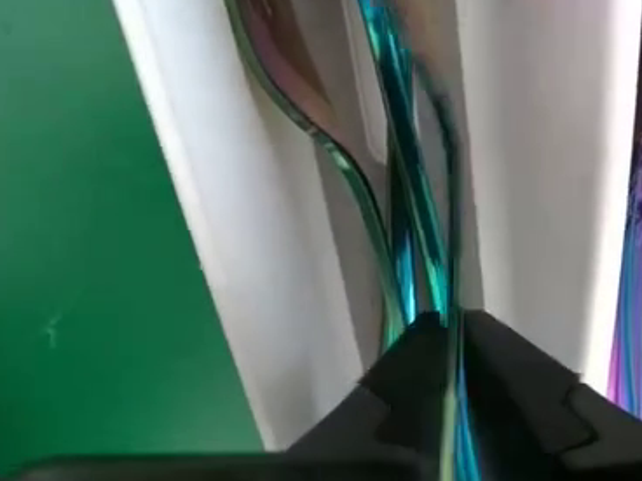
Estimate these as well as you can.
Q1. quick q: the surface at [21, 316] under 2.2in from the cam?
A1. No.

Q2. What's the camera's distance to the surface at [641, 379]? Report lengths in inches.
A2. Roughly 5.7in.

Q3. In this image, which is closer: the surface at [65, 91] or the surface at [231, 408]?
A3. The surface at [65, 91].

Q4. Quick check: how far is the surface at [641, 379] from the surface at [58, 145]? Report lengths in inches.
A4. Roughly 6.1in.

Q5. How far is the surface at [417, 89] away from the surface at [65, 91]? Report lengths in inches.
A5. Roughly 2.8in.

